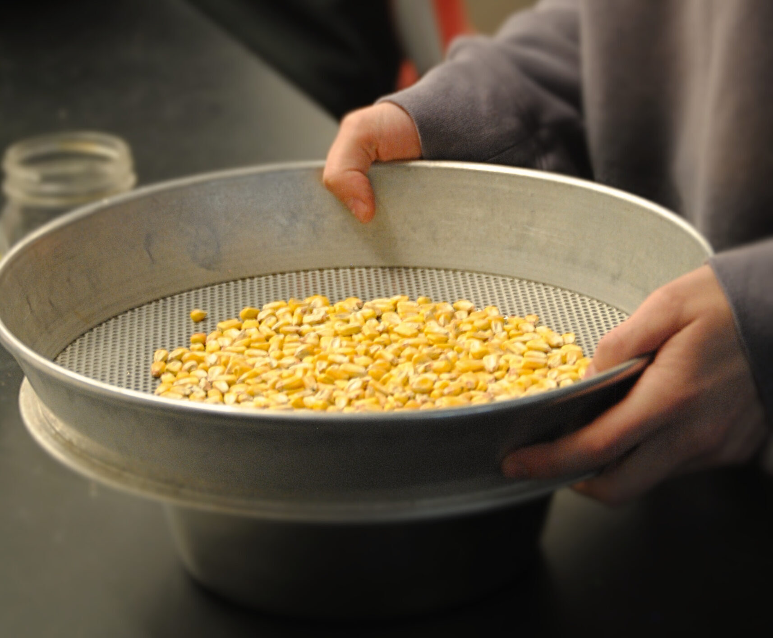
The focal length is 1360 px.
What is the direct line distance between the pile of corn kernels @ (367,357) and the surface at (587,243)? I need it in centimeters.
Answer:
It's about 13.5 centimeters.
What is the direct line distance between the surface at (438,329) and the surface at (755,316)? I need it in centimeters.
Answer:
It's about 17.6 centimeters.
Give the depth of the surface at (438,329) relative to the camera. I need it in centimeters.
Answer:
I'd say 69.2 centimeters.
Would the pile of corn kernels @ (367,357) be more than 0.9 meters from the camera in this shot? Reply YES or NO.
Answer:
NO
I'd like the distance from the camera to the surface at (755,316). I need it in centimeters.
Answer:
The camera is 57.1 centimeters from the surface at (755,316).
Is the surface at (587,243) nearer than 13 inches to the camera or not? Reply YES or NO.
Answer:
NO
